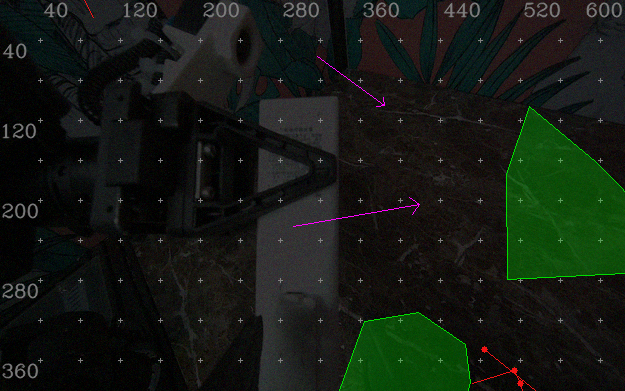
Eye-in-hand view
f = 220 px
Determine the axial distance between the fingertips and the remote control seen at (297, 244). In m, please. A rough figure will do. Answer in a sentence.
The approach depth from the fingertips to the remote control seen at (297, 244) is about 0.04 metres.
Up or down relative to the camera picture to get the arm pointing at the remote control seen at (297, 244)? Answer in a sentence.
Going by the hand-eye camera, the hand must shift toward the remote control seen at (297, 244) up.
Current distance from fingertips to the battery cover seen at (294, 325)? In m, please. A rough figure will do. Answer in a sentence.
The gap from the gripper tips to the battery cover seen at (294, 325) is around 0.03 metres.
